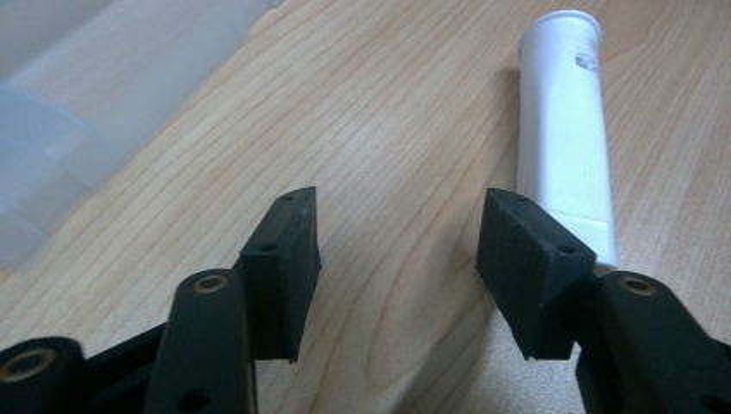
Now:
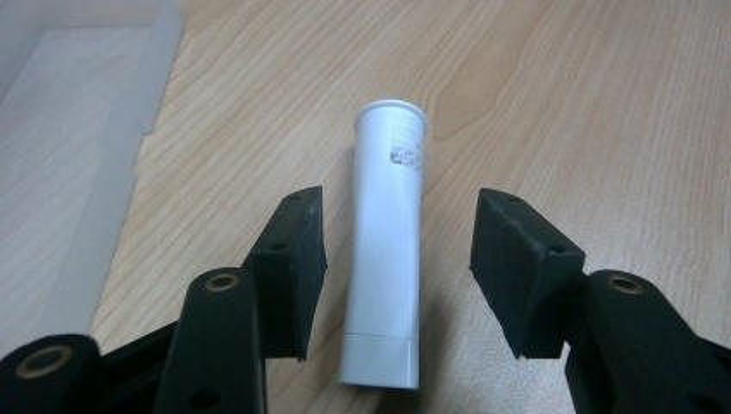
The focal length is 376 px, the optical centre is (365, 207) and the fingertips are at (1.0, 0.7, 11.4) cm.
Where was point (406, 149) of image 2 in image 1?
[589, 56]
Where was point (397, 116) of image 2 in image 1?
[576, 25]
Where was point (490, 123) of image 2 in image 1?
[645, 55]
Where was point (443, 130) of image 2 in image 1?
[601, 53]
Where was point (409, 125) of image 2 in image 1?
[588, 34]
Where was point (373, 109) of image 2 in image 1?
[547, 21]
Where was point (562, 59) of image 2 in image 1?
out of view
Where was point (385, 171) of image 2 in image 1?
[571, 74]
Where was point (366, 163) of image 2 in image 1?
[546, 67]
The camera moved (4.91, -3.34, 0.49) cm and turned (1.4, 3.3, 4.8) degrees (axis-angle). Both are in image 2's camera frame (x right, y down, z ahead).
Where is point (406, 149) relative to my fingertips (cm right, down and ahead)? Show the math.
In image 1: (589, 56)
Lens distortion: small
With the camera's turn undone = (589, 56) rotated by (-1.4, -3.3, -4.8) degrees = (546, 54)
Disparity in x = 546 − 406 = 140 px
Pixels from centre = 546 − 365 = 181 px
Depth = (focal length × move right − pixels from centre × move ahead) / disparity = (376 × 4.91 − 181 × 0.49) / 140 = (1846.16 − 88.69) / 140 = 1757.47 / 140 = 12.6 cm
Right of the camera = (x − centre x) × depth / focal length = (406 − 365) × 12.6 / 376 = 1.4 cm
Down from the camera = (y − centre y) × depth / focal length = (149 − 207) × 12.6 / 376 = -1.9 cm
Offset = (right, down, depth) − fingertips = (1.4, -1.9, 12.6) − (1.0, 0.7, 11.4) = (0.4, -2.6, 1.2) cm
If I closed now, would that point be between the fingertips? no
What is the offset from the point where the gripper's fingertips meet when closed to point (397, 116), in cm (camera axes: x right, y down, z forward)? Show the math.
In image 1: (576, 25)
Lens distortion: small
With the camera's turn undone = (576, 25) rotated by (-1.4, -3.3, -4.8) degrees = (531, 26)
Disparity in x = 531 − 397 = 134 px
Pixels from centre = 531 − 365 = 166 px
Depth = (focal length × move right − pixels from centre × move ahead) / disparity = (376 × 4.91 − 166 × 0.49) / 134 = (1846.16 − 81.34) / 134 = 1764.82 / 134 = 13.2 cm
Right of the camera = (x − centre x) × depth / focal length = (397 − 365) × 13.2 / 376 = 1.1 cm
Down from the camera = (y − centre y) × depth / focal length = (116 − 207) × 13.2 / 376 = -3.2 cm
Offset = (right, down, depth) − fingertips = (1.1, -3.2, 13.2) − (1.0, 0.7, 11.4) = (0.1, -3.9, 1.8) cm
If I closed now, would that point be between the fingertips? no
